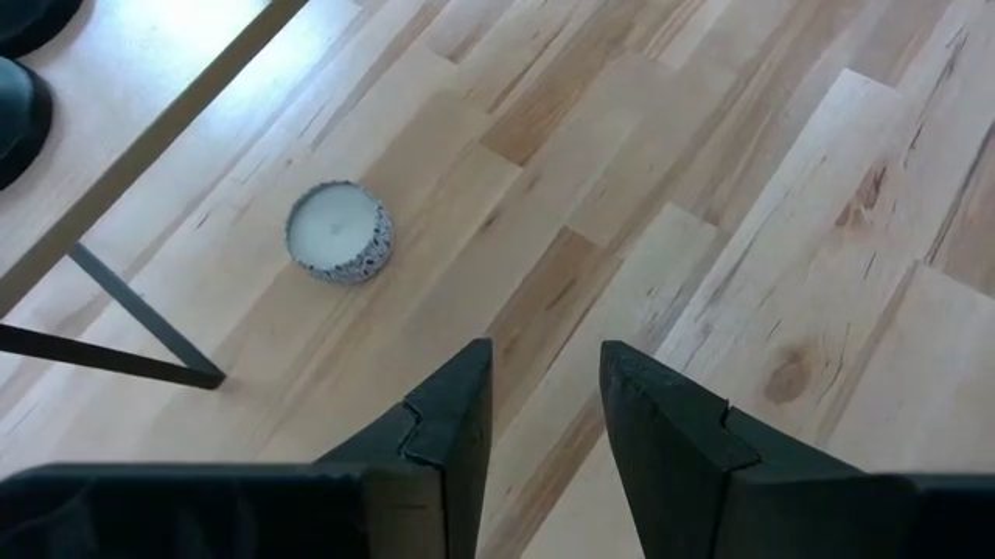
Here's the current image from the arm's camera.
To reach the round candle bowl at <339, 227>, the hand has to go left.
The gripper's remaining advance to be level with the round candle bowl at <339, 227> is 20 centimeters.
